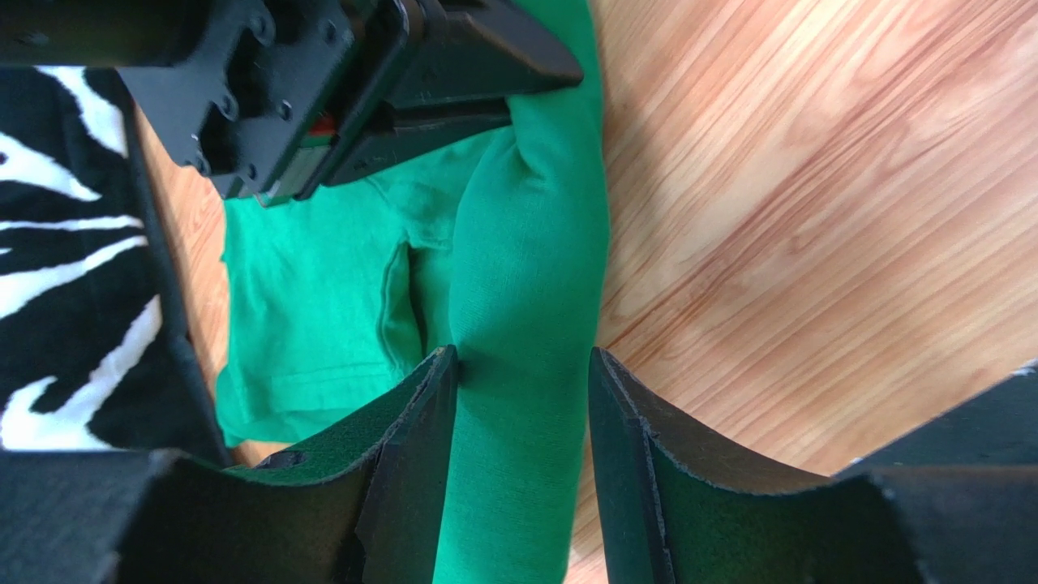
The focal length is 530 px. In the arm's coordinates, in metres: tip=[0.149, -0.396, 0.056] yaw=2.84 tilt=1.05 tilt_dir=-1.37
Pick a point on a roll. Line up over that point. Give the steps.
Roll: pixel (525, 243)
Going straight down, the gripper lands at: (538, 361)
Gap right in the image ≈ -0.003 m
Gap up in the image ≈ 0.035 m
Image right, in the arm's axes = (cos(yaw), sin(yaw)) = (cos(2.84), sin(2.84)) = (-0.955, 0.297)
Image up, in the arm's axes = (-sin(yaw), cos(yaw)) = (-0.297, -0.955)
Move = gap right × image right + gap up × image up = -0.003 × (-0.955, 0.297) + 0.035 × (-0.297, -0.955) = (-0.008, -0.034) m
Goal = tip + move = (0.149, -0.396) + (-0.008, -0.034) = (0.141, -0.430) m
Distance to move = √((-0.008)² + (-0.034)²) = 0.035 m
Already lined up (within 0.02 m)? 0.035 ≥ 0.02, so no
